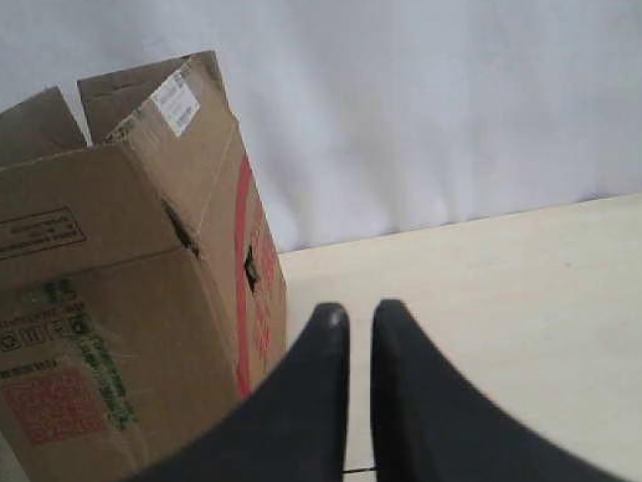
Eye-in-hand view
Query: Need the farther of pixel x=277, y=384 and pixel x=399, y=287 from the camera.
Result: pixel x=399, y=287
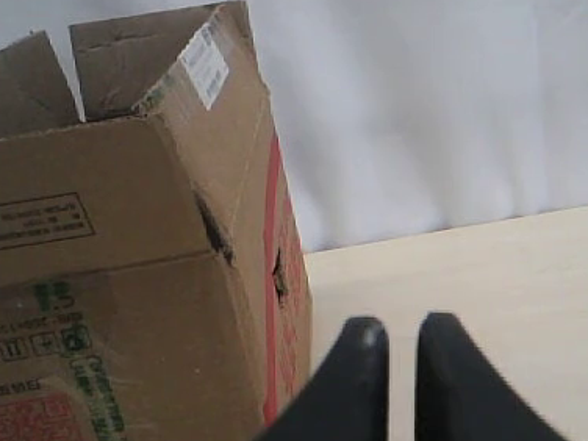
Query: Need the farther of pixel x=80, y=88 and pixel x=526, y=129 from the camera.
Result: pixel x=526, y=129
